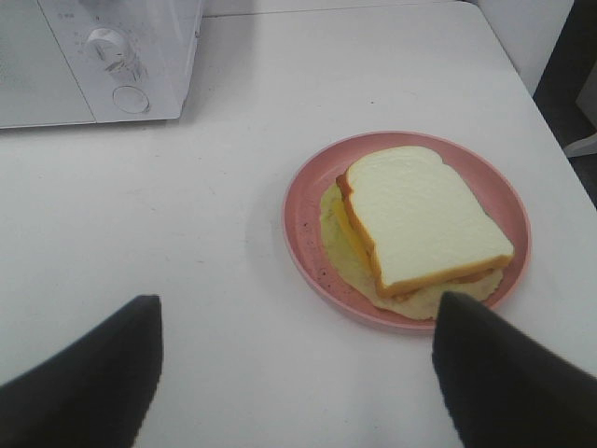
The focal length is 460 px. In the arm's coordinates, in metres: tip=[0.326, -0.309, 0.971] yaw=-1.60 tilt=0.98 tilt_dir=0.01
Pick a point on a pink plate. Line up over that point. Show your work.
Pink plate: at (308, 200)
Going straight down, the gripper lands: below the picture
Gap right in the picture ~ 0.004 m
Gap up in the picture ~ 0.216 m
Picture right, in the arm's axes = (cos(yaw), sin(yaw)) = (cos(-1.60), sin(-1.60)) = (-0.029, -1.000)
Picture up, in the arm's axes = (-sin(yaw), cos(yaw)) = (1.000, -0.029)
Move = gap right * picture right + gap up * picture up = 0.004 * (-0.029, -1.000) + 0.216 * (1.000, -0.029) = (0.216, -0.010) m
New position = tip + move = (0.326, -0.309) + (0.216, -0.010) = (0.542, -0.319) m
Length of the move = sqrt(0.216**2 + (-0.010)**2) = 0.216 m
Lined up before the move (within 0.02 m)? 0.216 >= 0.02, so no
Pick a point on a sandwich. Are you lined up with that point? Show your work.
Sandwich: at (424, 219)
Going straight down, the gripper lands: below the picture
Gap right in the picture ~ 0.096 m
Gap up in the picture ~ 0.162 m
Picture right, in the arm's axes = (cos(yaw), sin(yaw)) = (cos(-1.60), sin(-1.60)) = (-0.029, -1.000)
Picture up, in the arm's axes = (-sin(yaw), cos(yaw)) = (1.000, -0.029)
Move = gap right * picture right + gap up * picture up = 0.096 * (-0.029, -1.000) + 0.162 * (1.000, -0.029) = (0.159, -0.101) m
New position = tip + move = (0.326, -0.309) + (0.159, -0.101) = (0.485, -0.410) m
Length of the move = sqrt(0.159**2 + (-0.101)**2) = 0.188 m
Lined up (within 0.02 m)? 0.188 >= 0.02, so no
